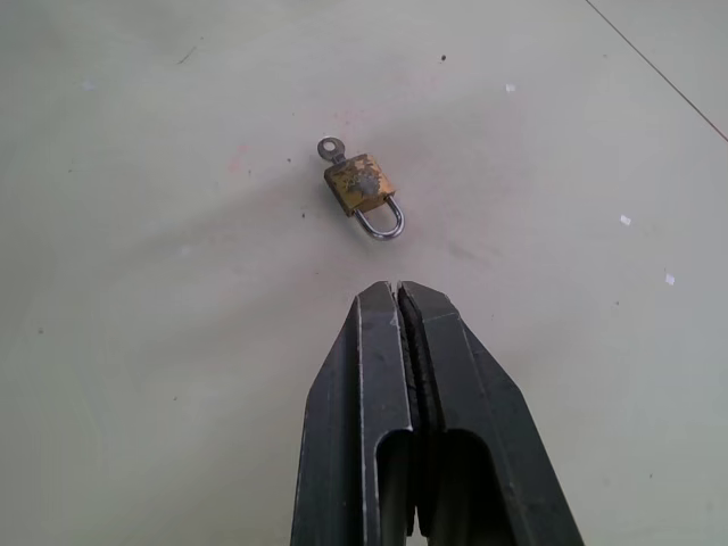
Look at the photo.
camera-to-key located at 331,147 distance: 202 mm
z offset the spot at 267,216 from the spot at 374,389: 123 mm
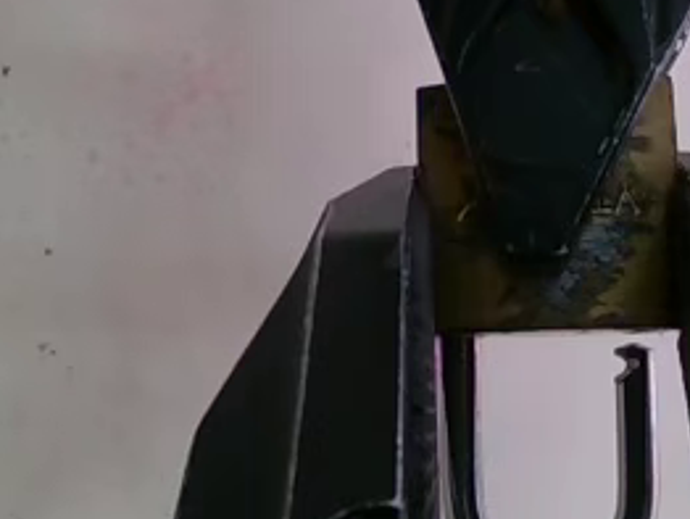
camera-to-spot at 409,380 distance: 68 mm
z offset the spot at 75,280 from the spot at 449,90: 66 mm
